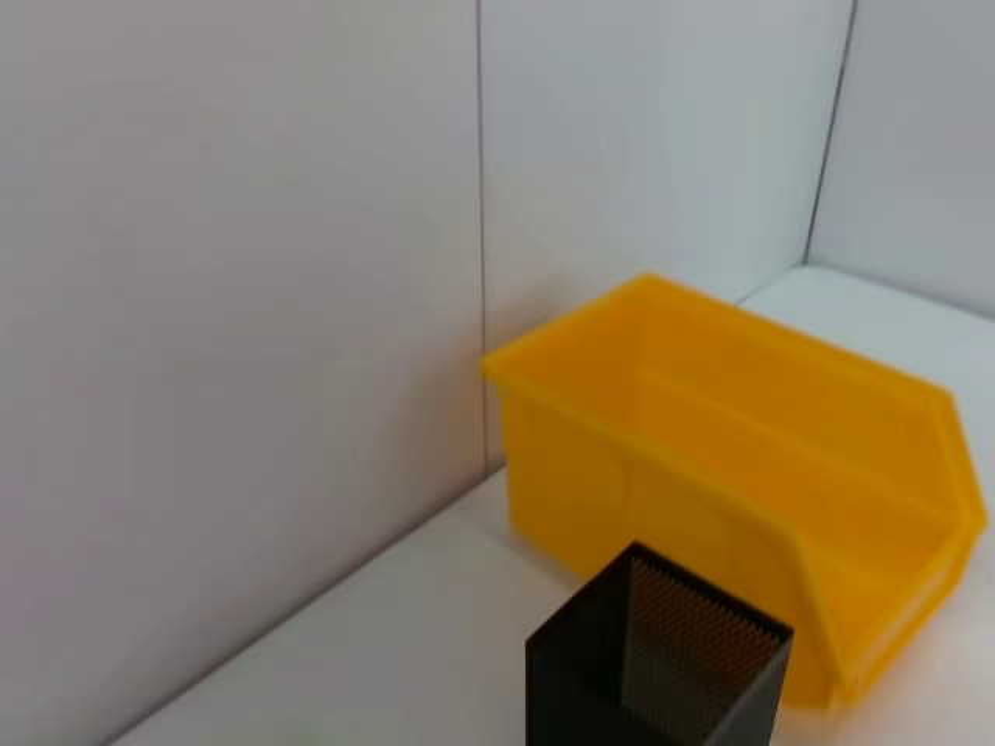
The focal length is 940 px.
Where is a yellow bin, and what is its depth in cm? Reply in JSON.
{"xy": [678, 423], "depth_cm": 57.1}
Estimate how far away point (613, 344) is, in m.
0.552
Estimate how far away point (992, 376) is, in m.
0.673
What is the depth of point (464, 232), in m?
0.500
